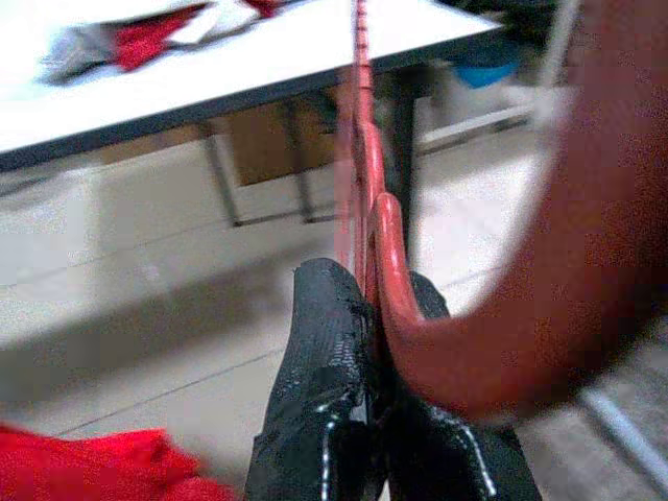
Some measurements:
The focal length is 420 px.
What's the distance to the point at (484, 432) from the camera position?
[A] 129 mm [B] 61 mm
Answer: B
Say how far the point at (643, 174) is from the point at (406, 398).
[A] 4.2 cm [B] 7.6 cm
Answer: A
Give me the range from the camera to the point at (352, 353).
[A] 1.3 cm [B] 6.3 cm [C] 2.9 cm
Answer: B
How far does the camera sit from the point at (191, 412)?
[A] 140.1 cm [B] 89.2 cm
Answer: B
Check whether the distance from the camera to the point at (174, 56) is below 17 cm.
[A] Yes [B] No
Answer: B
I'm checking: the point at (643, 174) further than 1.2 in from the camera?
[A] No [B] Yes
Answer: B
